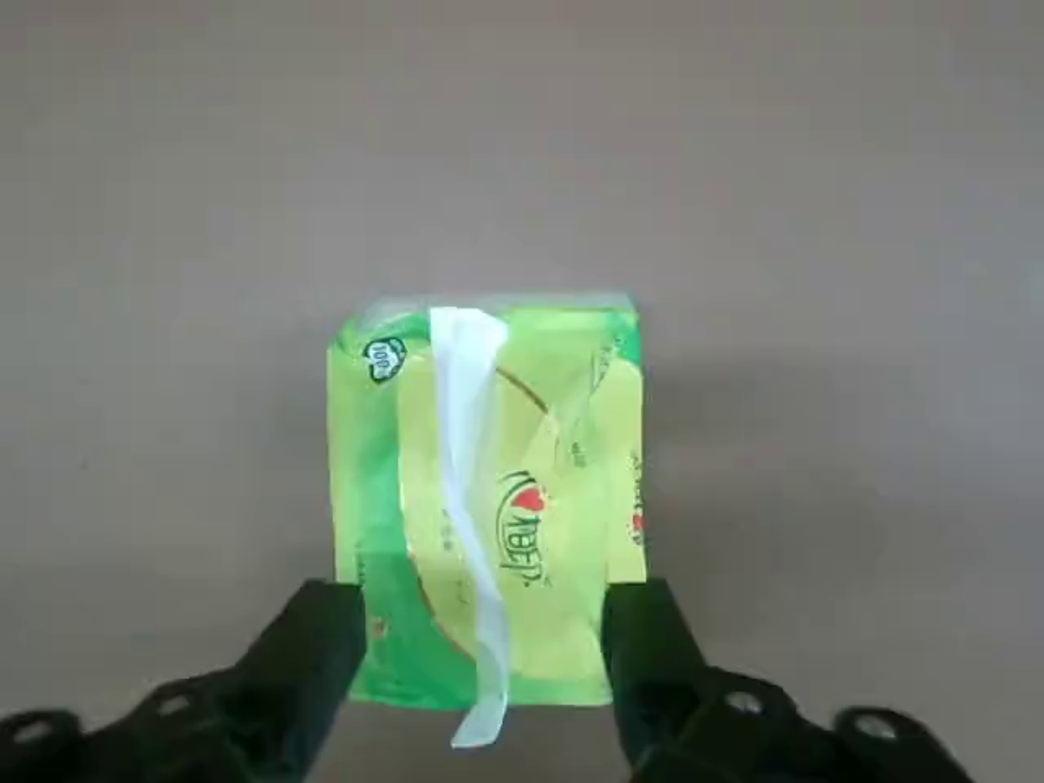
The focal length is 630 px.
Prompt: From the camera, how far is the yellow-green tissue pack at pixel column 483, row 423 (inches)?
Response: 6.9 in.

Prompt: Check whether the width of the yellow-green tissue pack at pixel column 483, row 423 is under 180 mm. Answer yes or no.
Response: Yes.

